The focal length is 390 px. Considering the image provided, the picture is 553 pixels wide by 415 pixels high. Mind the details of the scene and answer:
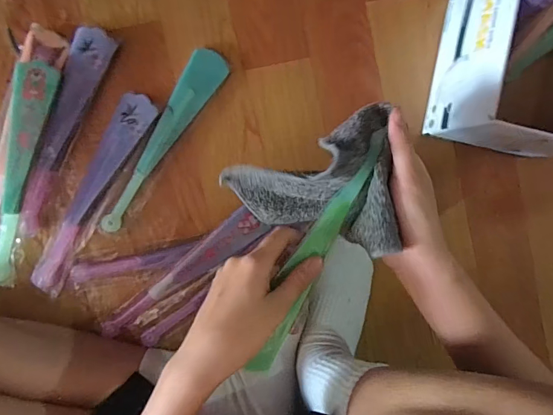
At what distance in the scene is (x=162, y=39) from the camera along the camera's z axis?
0.44 metres

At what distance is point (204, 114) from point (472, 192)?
1.187 feet

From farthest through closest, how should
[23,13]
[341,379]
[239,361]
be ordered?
[23,13], [341,379], [239,361]

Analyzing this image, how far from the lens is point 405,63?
48.8cm

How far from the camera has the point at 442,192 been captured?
508mm

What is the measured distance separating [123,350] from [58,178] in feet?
0.68

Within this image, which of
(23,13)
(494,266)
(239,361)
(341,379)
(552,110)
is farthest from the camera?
(494,266)

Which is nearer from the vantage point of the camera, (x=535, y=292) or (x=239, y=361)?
(x=239, y=361)

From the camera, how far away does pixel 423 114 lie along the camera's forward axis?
493mm

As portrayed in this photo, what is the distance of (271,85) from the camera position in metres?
0.46

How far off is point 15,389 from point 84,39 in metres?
0.36

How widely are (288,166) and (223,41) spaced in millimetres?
163

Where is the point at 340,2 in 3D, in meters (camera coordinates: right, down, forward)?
(0.077, -0.246, 0.464)

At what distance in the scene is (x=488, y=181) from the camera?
0.52 metres

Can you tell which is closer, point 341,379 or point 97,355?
point 341,379

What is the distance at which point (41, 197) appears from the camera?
0.43 meters

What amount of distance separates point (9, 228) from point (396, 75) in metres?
0.48

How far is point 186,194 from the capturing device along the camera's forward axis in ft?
1.51

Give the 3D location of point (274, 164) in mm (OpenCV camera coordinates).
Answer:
(-3, -52, 470)

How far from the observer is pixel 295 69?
46.3cm

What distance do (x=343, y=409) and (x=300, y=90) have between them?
34.4 cm

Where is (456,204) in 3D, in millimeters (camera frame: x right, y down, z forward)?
(240, -4, 514)

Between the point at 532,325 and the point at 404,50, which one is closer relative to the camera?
the point at 404,50
